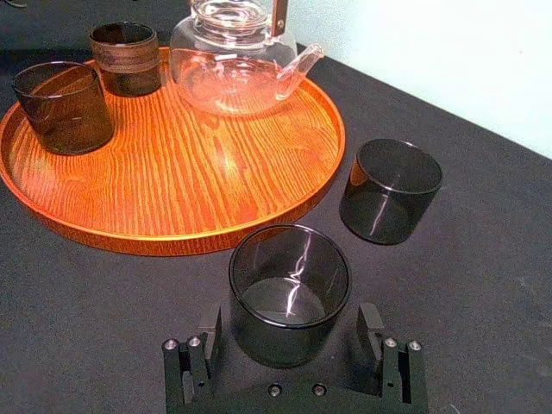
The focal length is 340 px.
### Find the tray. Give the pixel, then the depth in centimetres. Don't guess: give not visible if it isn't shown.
<173, 165>, 31.2 centimeters

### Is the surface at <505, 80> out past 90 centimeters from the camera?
No

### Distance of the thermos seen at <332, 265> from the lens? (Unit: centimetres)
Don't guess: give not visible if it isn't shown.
not visible

